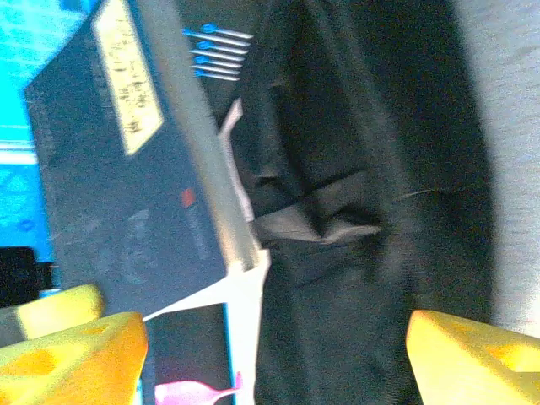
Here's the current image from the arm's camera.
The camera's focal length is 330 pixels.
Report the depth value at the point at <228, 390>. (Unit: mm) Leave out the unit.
688

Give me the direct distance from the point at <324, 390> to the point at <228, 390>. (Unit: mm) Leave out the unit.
494

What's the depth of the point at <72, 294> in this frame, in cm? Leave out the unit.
16.9

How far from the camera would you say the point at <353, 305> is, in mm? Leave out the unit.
246

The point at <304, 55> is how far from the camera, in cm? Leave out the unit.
23.8

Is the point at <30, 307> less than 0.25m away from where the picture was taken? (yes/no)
Yes.

